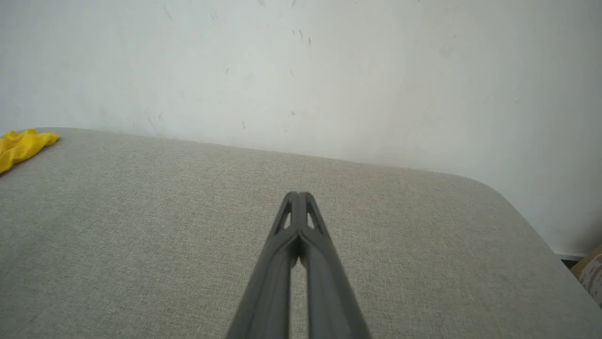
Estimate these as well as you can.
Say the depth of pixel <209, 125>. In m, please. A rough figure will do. 0.60
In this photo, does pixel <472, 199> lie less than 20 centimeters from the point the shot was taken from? no
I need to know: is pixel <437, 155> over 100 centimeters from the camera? no
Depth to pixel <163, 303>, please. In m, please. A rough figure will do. 0.21
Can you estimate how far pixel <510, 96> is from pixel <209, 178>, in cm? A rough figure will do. 59
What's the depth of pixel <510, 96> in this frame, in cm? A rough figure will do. 45
